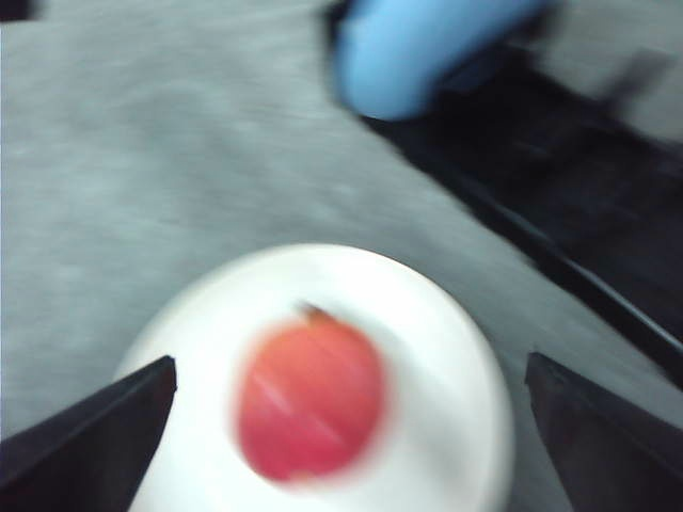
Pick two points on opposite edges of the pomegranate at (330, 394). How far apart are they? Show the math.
Physical span ~ 6.8 cm
Opposite edges: (239, 394), (385, 394)
Apparent span = 385 - 239 = 146 px
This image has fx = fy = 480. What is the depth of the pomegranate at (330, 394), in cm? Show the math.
Distance from the camera = focal length * physical span / apparent span = 480 * 6.8 / 146 = 22.4 cm
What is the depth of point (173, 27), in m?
0.444
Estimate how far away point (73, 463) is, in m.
0.078
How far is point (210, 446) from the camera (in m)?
0.259
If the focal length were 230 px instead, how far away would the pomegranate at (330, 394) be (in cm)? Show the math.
Distance from the camera = focal length * physical span / apparent span = 230 * 6.8 / 146 = 10.7 cm
